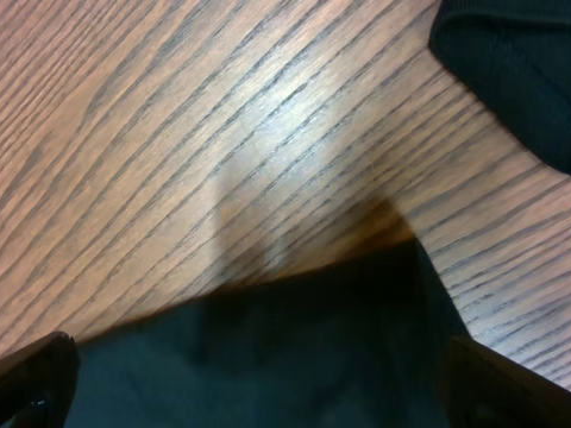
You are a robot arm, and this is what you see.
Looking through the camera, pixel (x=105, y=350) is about 19.0 cm away.
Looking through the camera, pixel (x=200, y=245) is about 17.4 cm away.
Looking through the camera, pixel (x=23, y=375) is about 7.0 cm away.
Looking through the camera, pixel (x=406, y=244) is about 16.2 cm away.
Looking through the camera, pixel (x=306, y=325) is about 17.1 cm away.
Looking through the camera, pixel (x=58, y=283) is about 18.8 cm away.
